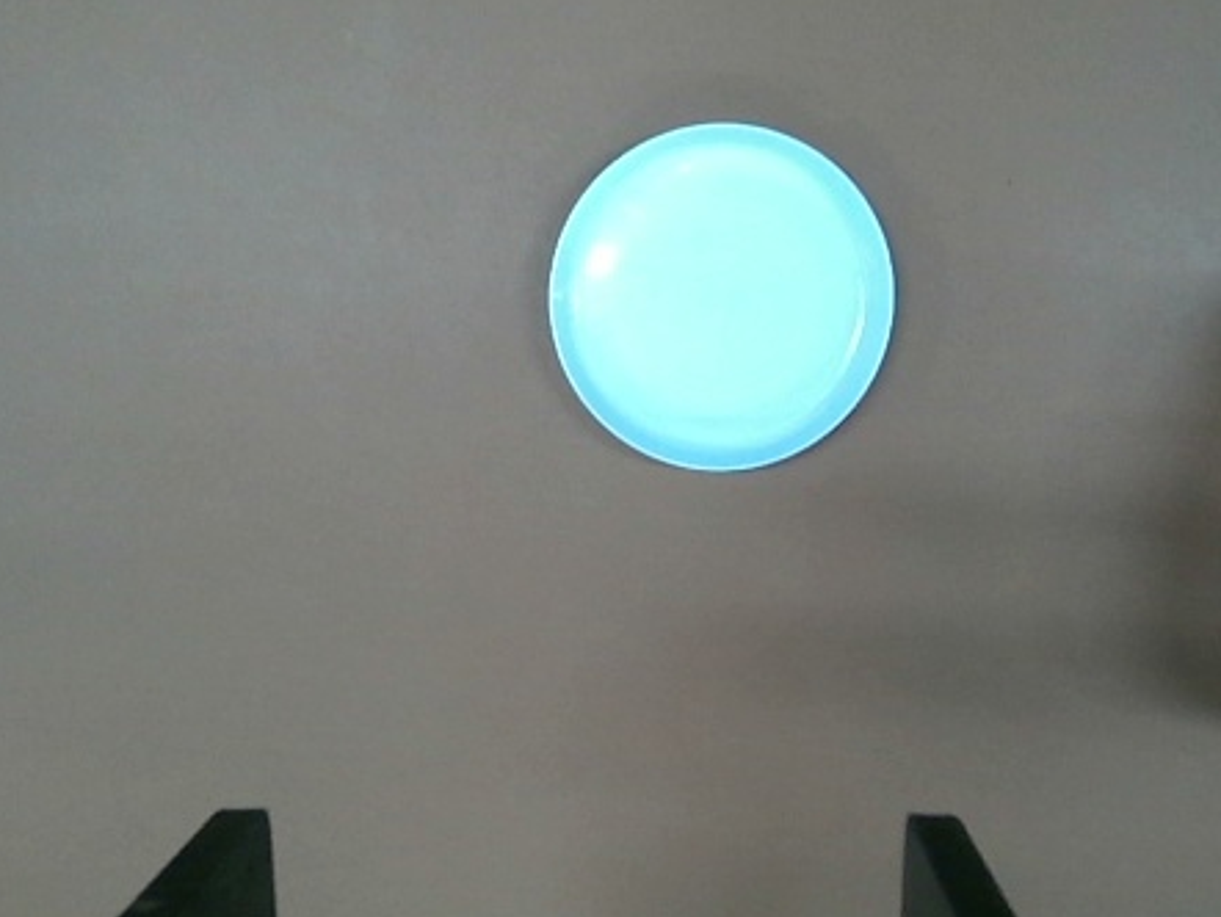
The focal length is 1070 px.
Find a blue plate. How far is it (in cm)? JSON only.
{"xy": [722, 263], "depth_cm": 58.8}
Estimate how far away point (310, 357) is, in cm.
60.4
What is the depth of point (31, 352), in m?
0.605
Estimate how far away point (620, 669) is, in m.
0.623
